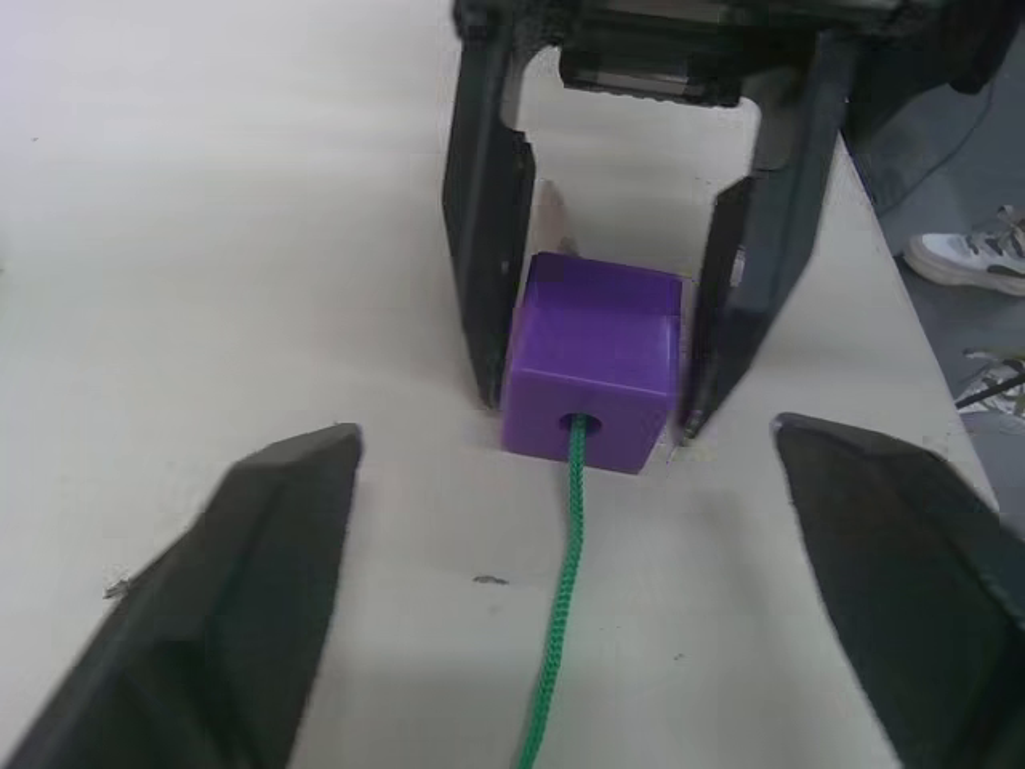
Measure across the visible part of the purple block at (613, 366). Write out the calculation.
Physical size ~ 2.8 cm
Edges: (511, 349), (680, 378)
Size in the image = sqrt((680 - 511)**2 + (378 - 349)**2) = 171 px
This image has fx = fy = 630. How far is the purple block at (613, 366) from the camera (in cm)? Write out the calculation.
Depth = focal length * physical size / size in the image = 630 * 2.8 / 171 = 10.3 cm
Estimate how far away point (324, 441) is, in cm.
9.0
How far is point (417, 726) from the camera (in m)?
0.10
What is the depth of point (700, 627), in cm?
10.7
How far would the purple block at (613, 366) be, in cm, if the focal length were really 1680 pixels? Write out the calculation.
Depth = focal length * physical size / size in the image = 1680 * 2.8 / 171 = 27.5 cm
